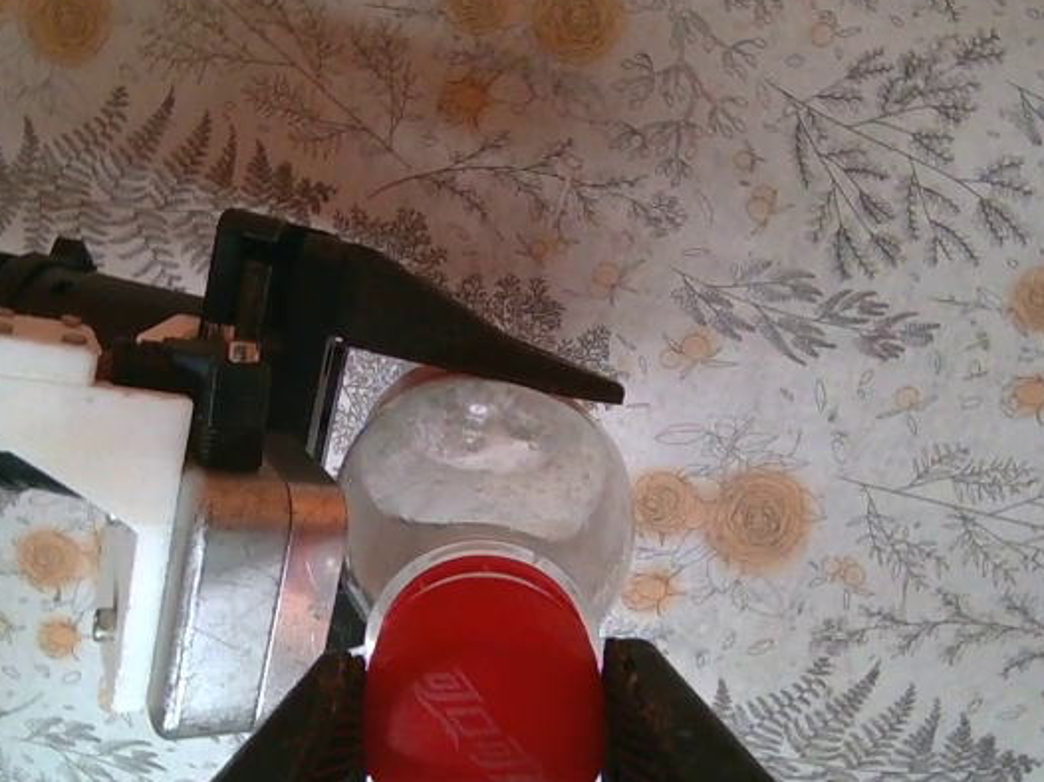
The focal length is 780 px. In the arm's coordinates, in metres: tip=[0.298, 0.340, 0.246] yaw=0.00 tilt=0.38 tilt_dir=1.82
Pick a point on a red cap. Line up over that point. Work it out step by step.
Red cap: pixel (483, 685)
Spot straight below the gripper: (529, 443)
Error right in the image ≈ 0.001 m
Error up in the image ≈ 0.004 m
Image right, in the arm's axes = (cos(yaw), sin(yaw)) = (cos(0.00), sin(0.00)) = (1.000, 0.000)
Image up, in the arm's axes = (-sin(yaw), cos(yaw)) = (0.000, 1.000)
Move = error right × image right + error up × image up = 0.001 × (1.000, 0.000) + 0.004 × (0.000, 1.000) = (0.001, 0.004) m
Target = tip + move = (0.298, 0.340) + (0.001, 0.004) = (0.299, 0.344) m
Length of the move = √(0.001² + 0.004²) = 0.004 m
Lined up to begin with (within 0.02 m)? 0.004 < 0.02, so yes
